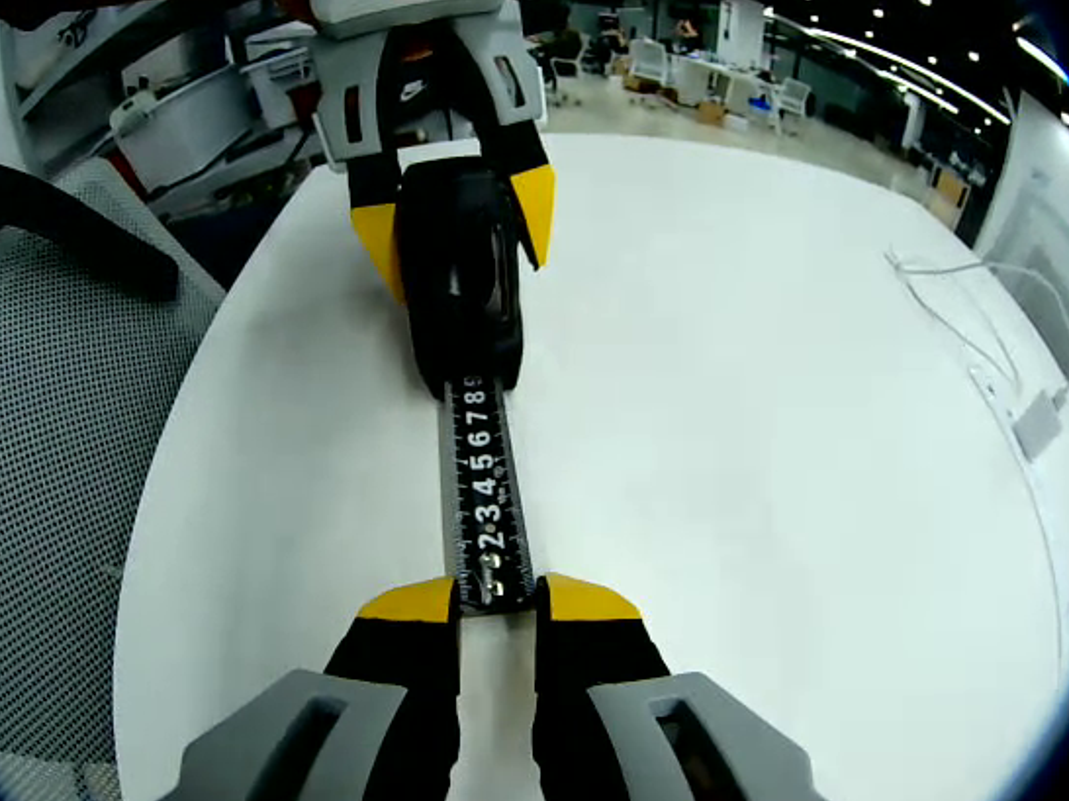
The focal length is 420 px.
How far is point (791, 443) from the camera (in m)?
0.152
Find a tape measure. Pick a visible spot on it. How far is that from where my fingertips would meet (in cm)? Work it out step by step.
Where the fingertips would meet: pixel (512, 563), depth: about 12.5 cm
Tape measure: pixel (492, 568), depth: about 11.6 cm
Ahead = object depth - fingertip depth = 11.6 - 12.5 = -0.9 cm
Right of the fingertips: about -0.6 cm
Down from the fingertips: about -0.3 cm
Total distance = sqrt(ahead^2 + right^2 + down^2) = sqrt((-0.9)^2 + (-0.6)^2 + (-0.3)^2) = 1.1 cm
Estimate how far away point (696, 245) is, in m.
0.259
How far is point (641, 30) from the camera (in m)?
3.191
